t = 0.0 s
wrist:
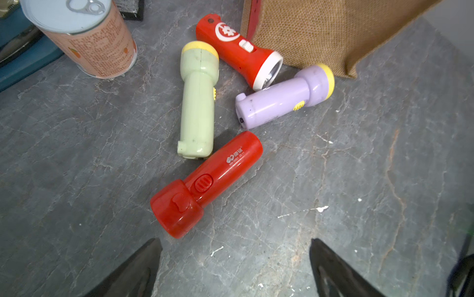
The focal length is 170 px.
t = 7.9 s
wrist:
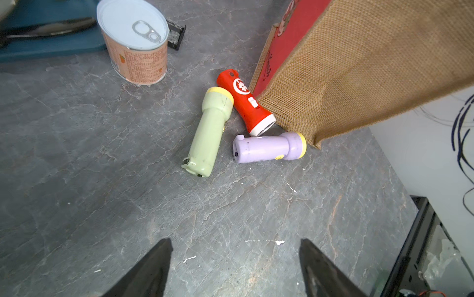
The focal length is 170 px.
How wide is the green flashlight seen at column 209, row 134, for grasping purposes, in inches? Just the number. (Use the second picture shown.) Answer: 1.4
